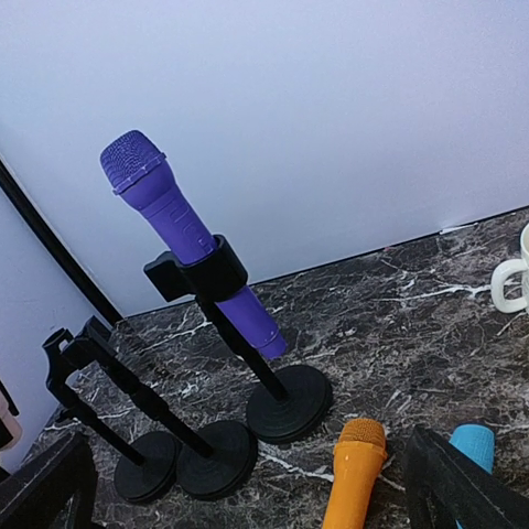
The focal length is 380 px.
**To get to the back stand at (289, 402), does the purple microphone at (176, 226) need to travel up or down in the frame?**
down

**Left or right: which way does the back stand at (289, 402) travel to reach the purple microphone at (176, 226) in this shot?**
left

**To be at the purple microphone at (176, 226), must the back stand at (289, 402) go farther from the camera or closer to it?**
closer

